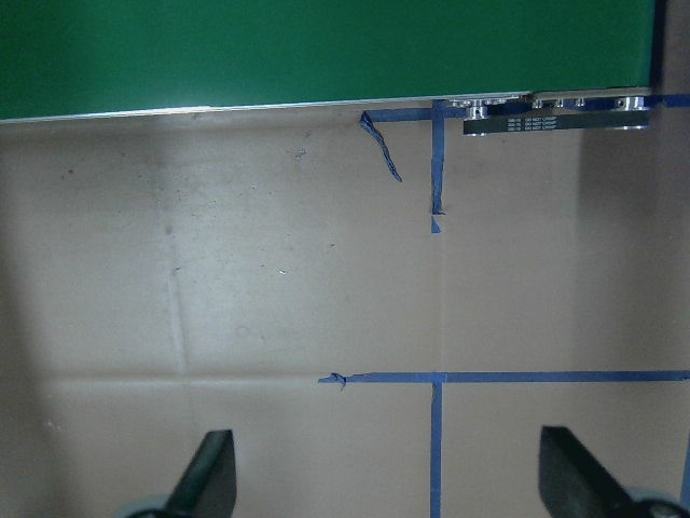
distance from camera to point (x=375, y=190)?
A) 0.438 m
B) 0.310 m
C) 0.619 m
A
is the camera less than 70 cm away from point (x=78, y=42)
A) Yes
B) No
A
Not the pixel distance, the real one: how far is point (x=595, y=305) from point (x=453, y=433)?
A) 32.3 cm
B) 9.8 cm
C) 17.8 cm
C
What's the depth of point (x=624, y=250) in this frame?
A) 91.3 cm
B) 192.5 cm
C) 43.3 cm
C
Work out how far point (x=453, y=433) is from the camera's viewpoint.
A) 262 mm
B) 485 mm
B
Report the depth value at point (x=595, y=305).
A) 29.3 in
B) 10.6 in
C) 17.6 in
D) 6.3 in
C
